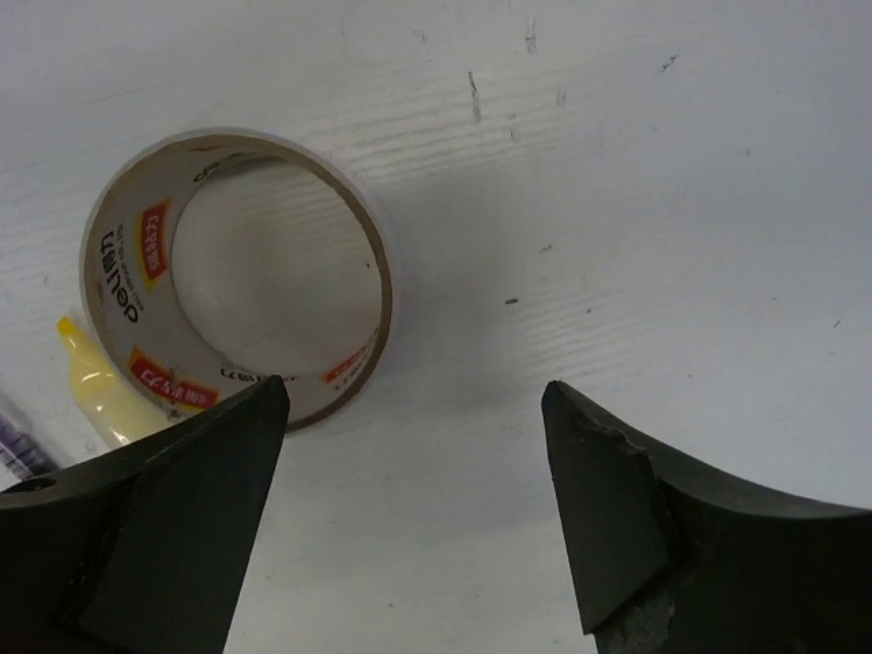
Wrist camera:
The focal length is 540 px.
Question: How far away from the fingertips is the yellow marker? [inches] A rough figure will do. Say it as you would aloud.
Answer: four inches

